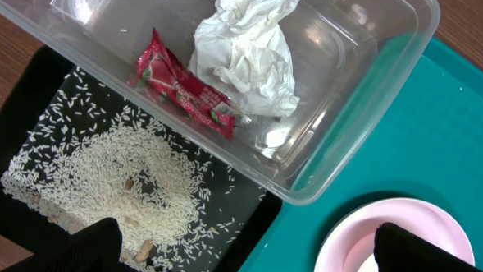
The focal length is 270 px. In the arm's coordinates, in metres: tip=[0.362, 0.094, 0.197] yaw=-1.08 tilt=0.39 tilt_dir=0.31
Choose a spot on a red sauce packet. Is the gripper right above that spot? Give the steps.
Red sauce packet: pixel (161, 71)
Going straight down, the gripper lands at: (238, 174)
Gap right in the image ≈ -0.072 m
Gap up in the image ≈ 0.087 m
Image right, in the arm's axes = (cos(yaw), sin(yaw)) = (cos(-1.08), sin(-1.08)) = (0.471, -0.882)
Image up, in the arm's axes = (-sin(yaw), cos(yaw)) = (0.882, 0.471)
Move = gap right * image right + gap up * image up = -0.072 * (0.471, -0.882) + 0.087 * (0.882, 0.471) = (0.043, 0.104) m
Goal = tip + move = (0.362, 0.094) + (0.043, 0.104) = (0.405, 0.198) m
Distance to move = sqrt(0.043^2 + 0.104^2) = 0.113 m
Lined up (within 0.02 m)? 0.113 >= 0.02, so no
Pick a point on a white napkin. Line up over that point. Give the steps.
White napkin: pixel (240, 60)
Going straight down, the gripper lands at: (238, 174)
Gap right in the image ≈ 0.003 m
Gap up in the image ≈ 0.097 m
Image right, in the arm's axes = (cos(yaw), sin(yaw)) = (cos(-1.08), sin(-1.08)) = (0.471, -0.882)
Image up, in the arm's axes = (-sin(yaw), cos(yaw)) = (0.882, 0.471)
Move = gap right * image right + gap up * image up = 0.003 * (0.471, -0.882) + 0.097 * (0.882, 0.471) = (0.087, 0.043) m
Goal = tip + move = (0.362, 0.094) + (0.087, 0.043) = (0.449, 0.137) m
Distance to move = sqrt(0.087^2 + 0.043^2) = 0.097 m
Already lined up (within 0.02 m)? 0.097 >= 0.02, so no
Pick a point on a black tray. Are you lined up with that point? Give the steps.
Black tray: pixel (15, 221)
Going straight down, the gripper lands at: (238, 174)
Gap right in the image ≈ -0.238 m
Gap up in the image ≈ -0.071 m
Image right, in the arm's axes = (cos(yaw), sin(yaw)) = (cos(-1.08), sin(-1.08)) = (0.471, -0.882)
Image up, in the arm's axes = (-sin(yaw), cos(yaw)) = (0.882, 0.471)
Move = gap right * image right + gap up * image up = -0.238 * (0.471, -0.882) + (-0.071) * (0.882, 0.471) = (-0.175, 0.176) m
Goal = tip + move = (0.362, 0.094) + (-0.175, 0.176) = (0.187, 0.270) m
Distance to move = sqrt((-0.175)^2 + 0.176^2) = 0.248 m
Lined up (within 0.02 m)? 0.248 >= 0.02, so no
